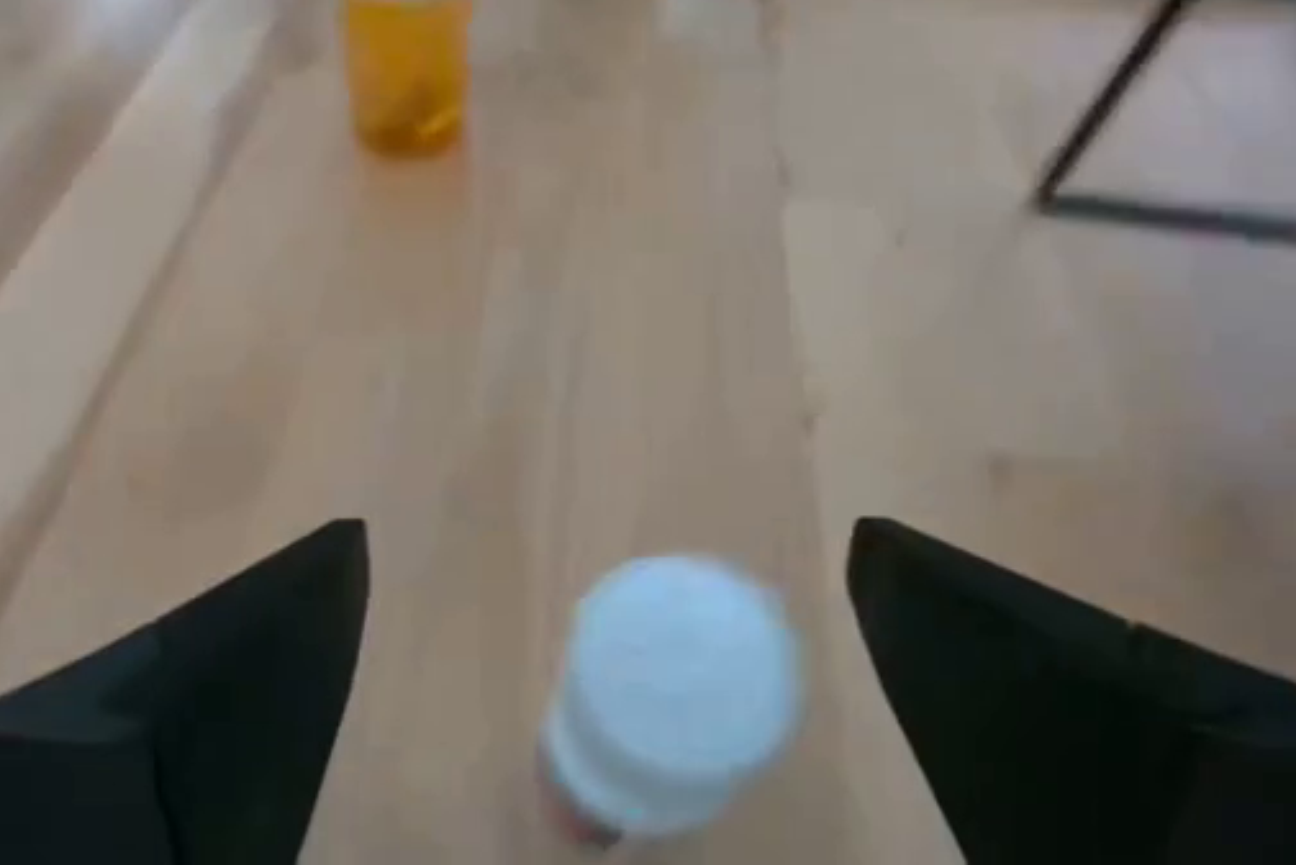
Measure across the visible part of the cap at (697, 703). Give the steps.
Real span ≈ 3.1 cm
Edges: (567, 667), (791, 730)
Span in pixels = √((791 - 567)² + (730 - 667)²) = 233 px
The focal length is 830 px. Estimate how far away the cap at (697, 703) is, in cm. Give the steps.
Depth = focal length · real span / span in pixels = 830 · 3.1 / 233 = 11.0 cm
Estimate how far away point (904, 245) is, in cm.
27.3
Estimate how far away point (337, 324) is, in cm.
23.9
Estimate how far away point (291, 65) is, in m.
0.316
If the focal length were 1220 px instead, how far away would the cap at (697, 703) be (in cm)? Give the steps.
Depth = focal length · real span / span in pixels = 1220 · 3.1 / 233 = 16.2 cm
